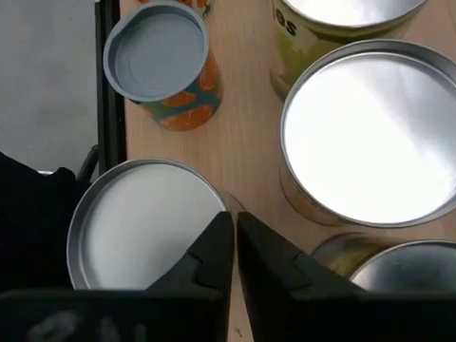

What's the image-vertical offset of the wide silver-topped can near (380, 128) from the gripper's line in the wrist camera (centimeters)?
That's 3.0 cm up, gripper frame.

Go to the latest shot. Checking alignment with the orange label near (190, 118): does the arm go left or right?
Left for the orange label near (190, 118).

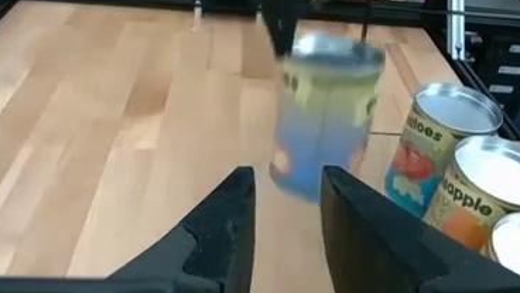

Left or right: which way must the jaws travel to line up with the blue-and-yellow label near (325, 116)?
The answer is right.

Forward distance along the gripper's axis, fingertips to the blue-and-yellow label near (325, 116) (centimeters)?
17.7 cm ahead.

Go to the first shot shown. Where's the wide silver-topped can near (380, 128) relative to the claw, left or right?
It's right for the wide silver-topped can near (380, 128).

